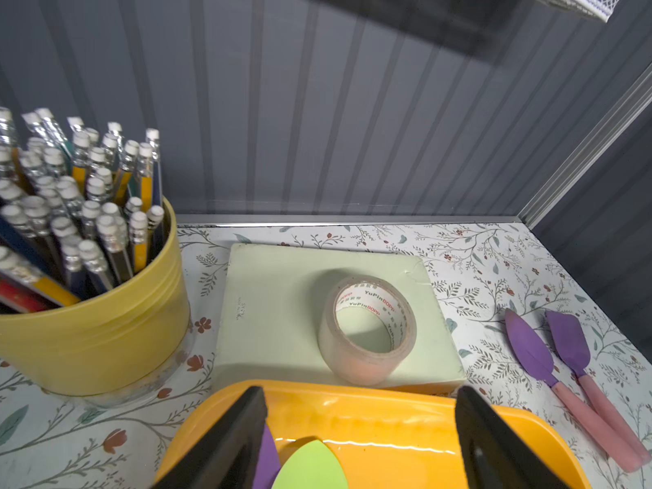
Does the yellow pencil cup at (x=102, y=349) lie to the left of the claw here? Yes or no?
Yes
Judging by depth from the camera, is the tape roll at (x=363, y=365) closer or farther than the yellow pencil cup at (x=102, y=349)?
farther
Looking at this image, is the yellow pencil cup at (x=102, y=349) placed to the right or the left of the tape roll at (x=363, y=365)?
left
